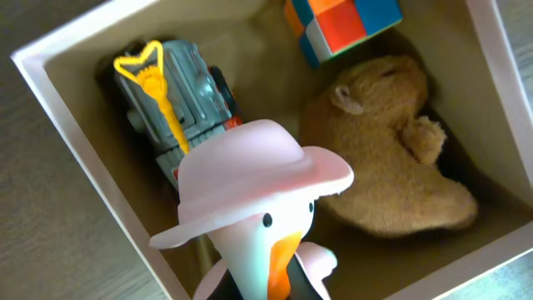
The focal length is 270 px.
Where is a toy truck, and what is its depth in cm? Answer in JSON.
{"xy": [198, 116], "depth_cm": 14.4}
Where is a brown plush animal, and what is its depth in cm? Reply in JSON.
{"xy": [402, 200], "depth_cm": 15.2}
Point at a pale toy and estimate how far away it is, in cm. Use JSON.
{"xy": [254, 178], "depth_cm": 7.6}
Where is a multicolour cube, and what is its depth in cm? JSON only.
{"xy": [331, 23], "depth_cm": 16.0}
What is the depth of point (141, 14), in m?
0.116
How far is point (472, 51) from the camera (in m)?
0.131
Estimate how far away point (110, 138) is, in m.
0.133
